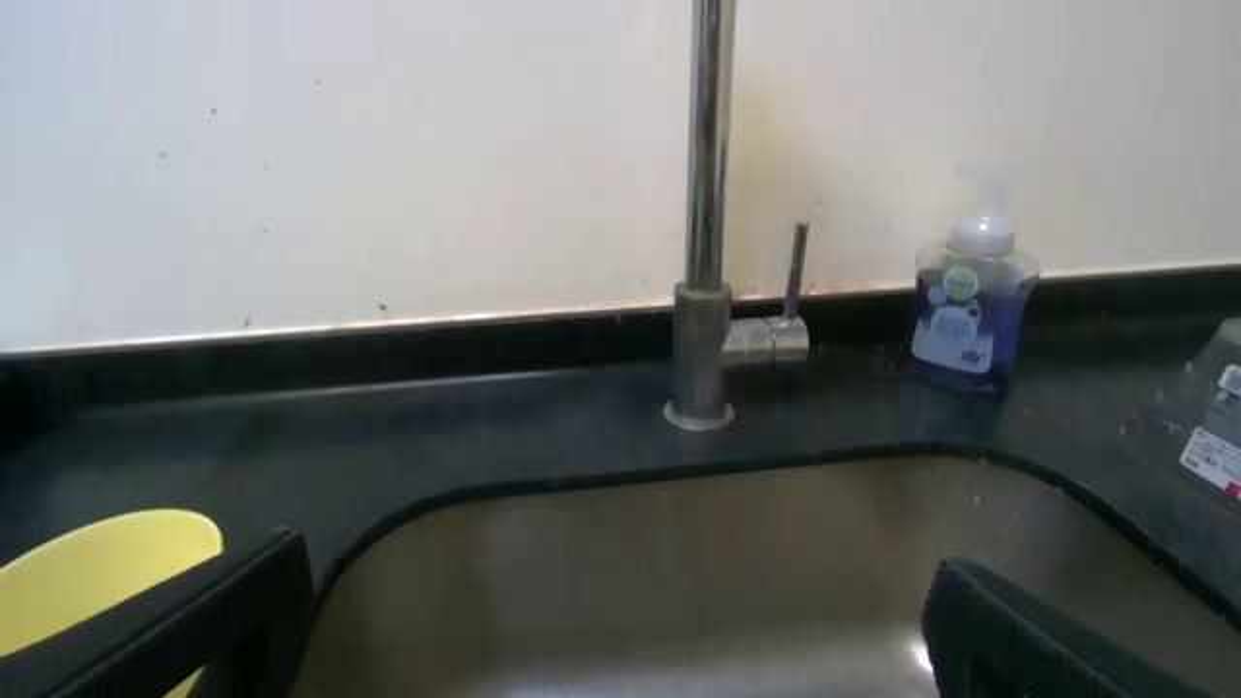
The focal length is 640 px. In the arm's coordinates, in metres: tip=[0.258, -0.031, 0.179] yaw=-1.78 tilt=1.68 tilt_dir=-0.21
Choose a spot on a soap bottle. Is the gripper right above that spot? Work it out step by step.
Soap bottle: pixel (968, 309)
Going straight down, the gripper lands: below the image
Error right in the image ≈ 0.184 m
Error up in the image ≈ 0.290 m
Image right, in the arm's axes = (cos(yaw), sin(yaw)) = (cos(-1.78), sin(-1.78)) = (-0.208, -0.978)
Image up, in the arm's axes = (-sin(yaw), cos(yaw)) = (0.978, -0.208)
Move = error right × image right + error up × image up = 0.184 × (-0.208, -0.978) + 0.290 × (0.978, -0.208) = (0.245, -0.240) m
New position = tip + move = (0.258, -0.031) + (0.245, -0.240) = (0.503, -0.271) m
Length of the move = √(0.245² + (-0.240)²) = 0.343 m
Lined up (within 0.02 m)? 0.343 ≥ 0.02, so no
